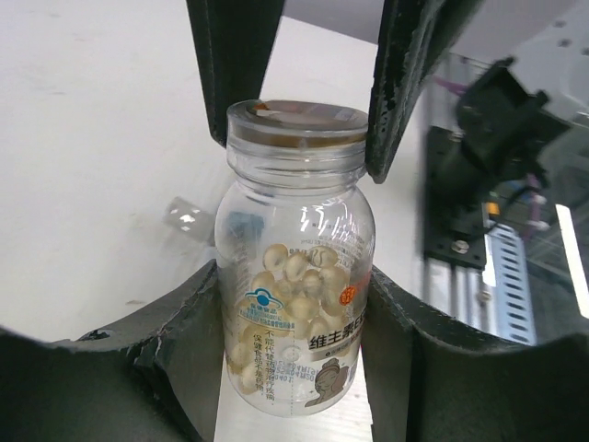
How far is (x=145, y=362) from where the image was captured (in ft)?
0.212

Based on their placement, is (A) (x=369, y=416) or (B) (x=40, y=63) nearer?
(A) (x=369, y=416)

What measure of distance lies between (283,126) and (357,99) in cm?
43.4

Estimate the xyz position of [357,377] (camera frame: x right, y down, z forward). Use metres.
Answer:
(0.051, 0.125, 0.295)

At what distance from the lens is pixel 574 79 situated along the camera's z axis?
26.8 centimetres

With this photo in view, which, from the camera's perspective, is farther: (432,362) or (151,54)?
(151,54)

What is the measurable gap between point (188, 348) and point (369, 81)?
1.647 feet

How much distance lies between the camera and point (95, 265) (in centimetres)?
30.2

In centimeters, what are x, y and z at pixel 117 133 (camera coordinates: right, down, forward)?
(-18.8, -9.7, 38.0)

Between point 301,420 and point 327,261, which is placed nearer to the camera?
point 327,261

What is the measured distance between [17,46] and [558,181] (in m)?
0.697

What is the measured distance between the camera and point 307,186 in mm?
91

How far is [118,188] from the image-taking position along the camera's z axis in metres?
0.346

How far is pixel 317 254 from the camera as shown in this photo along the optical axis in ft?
0.318

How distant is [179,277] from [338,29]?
50.7 centimetres

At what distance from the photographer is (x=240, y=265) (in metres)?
0.102

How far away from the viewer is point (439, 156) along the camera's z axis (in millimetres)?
443

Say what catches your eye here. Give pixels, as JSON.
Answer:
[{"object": "clear bottle", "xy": [296, 180]}]
